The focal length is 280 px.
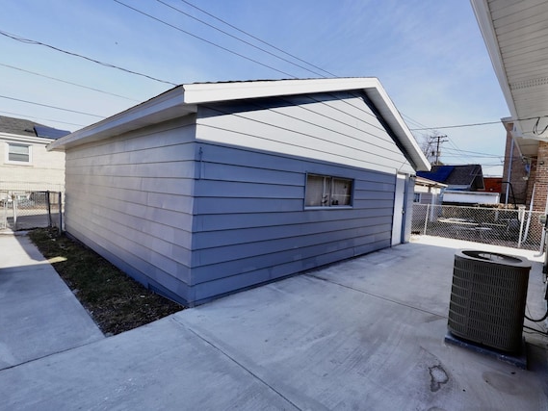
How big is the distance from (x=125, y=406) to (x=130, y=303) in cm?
212

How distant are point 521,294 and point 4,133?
20.6 metres

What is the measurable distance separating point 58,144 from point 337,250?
7.82 metres

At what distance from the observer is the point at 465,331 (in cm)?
279

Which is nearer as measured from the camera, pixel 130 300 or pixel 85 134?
pixel 130 300

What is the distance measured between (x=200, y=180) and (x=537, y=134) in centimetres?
913

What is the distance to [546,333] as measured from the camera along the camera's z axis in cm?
322

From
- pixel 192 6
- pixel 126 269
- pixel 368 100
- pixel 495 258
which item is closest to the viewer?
pixel 495 258

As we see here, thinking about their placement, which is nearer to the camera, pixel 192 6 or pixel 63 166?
pixel 192 6

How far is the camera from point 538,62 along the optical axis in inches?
146

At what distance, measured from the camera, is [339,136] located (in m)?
5.77

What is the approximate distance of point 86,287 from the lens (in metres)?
4.50

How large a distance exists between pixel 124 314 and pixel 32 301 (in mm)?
1453

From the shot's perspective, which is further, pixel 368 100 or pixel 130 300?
pixel 368 100

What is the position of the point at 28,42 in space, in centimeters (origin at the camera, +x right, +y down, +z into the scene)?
(-624, -415, 726)

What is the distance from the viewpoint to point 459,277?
277 centimetres

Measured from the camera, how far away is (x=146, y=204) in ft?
14.8

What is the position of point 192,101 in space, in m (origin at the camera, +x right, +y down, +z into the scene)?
(-0.91, -1.17, 3.13)

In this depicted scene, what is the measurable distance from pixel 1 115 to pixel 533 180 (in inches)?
1172

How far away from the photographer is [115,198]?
18.5 feet

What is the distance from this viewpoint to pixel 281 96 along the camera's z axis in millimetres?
4454

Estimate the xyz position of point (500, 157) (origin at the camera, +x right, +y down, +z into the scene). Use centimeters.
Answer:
(2452, -522, 2899)

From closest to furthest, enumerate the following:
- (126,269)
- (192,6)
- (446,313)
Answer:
(446,313) < (126,269) < (192,6)
